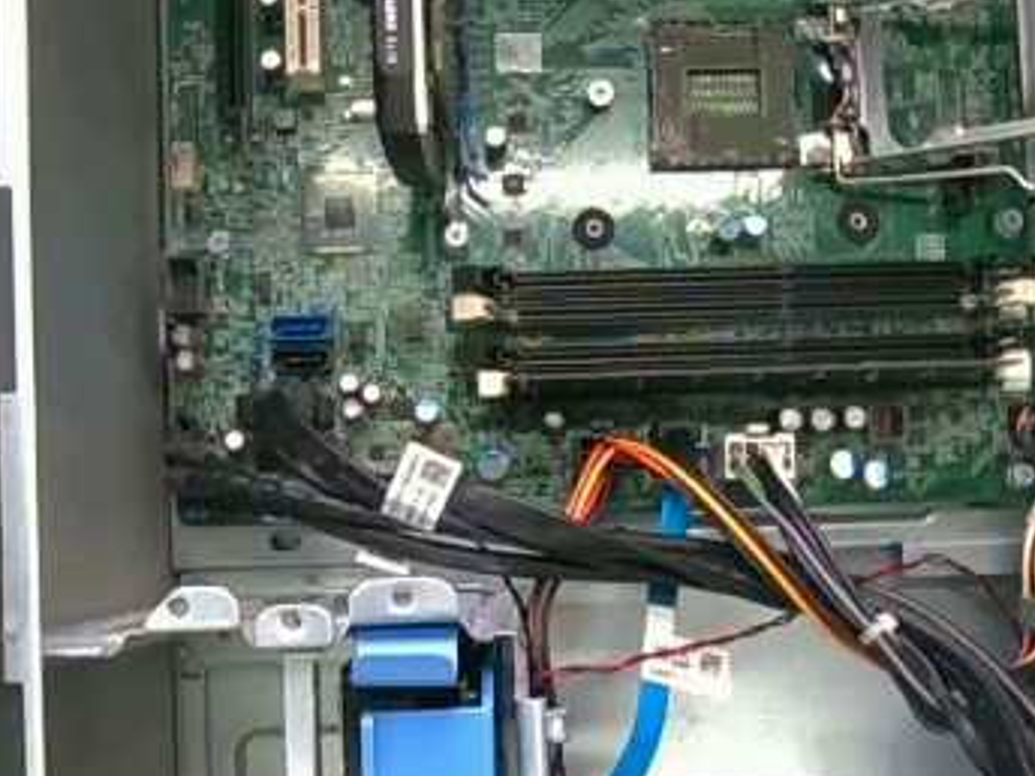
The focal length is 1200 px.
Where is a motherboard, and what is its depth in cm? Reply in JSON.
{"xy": [546, 64], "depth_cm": 34.2}
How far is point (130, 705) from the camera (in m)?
0.304
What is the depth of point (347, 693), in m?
0.198
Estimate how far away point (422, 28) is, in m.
0.271
